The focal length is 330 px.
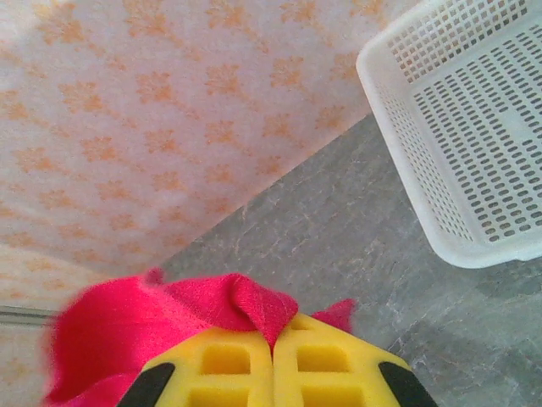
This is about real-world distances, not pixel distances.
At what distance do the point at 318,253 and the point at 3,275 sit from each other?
0.66 meters

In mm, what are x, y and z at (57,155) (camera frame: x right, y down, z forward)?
(-329, -68, 497)

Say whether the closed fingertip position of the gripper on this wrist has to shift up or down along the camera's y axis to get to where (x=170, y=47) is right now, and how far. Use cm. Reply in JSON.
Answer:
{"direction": "up", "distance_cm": 22.9}

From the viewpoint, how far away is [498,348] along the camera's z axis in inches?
13.69

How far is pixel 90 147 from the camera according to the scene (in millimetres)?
502

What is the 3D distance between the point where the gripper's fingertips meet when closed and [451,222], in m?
0.33

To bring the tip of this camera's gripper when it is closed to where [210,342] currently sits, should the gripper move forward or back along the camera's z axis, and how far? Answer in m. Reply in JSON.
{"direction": "back", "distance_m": 0.022}

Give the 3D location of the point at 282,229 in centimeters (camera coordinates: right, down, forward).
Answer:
(1.4, 5.1, 59.5)

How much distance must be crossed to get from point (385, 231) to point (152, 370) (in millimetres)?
449

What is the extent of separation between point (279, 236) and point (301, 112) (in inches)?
8.60

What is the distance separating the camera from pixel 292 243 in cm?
56.8

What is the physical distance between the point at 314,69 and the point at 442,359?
41.5 centimetres

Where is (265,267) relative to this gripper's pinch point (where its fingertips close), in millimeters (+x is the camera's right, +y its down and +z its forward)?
(-16, 83, 495)

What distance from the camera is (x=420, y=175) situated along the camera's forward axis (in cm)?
38.0

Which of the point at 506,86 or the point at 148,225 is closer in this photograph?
the point at 506,86

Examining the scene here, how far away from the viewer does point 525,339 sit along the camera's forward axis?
0.34m

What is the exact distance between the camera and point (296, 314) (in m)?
0.09

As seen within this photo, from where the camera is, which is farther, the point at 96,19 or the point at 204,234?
the point at 204,234

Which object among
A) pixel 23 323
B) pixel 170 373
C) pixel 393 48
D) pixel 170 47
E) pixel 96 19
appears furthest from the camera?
pixel 23 323

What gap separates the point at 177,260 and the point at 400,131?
0.56 meters

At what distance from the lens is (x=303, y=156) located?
0.62 metres

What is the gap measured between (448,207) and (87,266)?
0.73 meters

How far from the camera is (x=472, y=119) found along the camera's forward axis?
0.44 meters

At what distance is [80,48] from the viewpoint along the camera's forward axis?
0.39 m

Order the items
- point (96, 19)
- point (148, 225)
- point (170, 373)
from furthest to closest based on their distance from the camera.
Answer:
point (148, 225) → point (96, 19) → point (170, 373)

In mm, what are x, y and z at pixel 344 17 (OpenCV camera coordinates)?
(93, -245, 440)
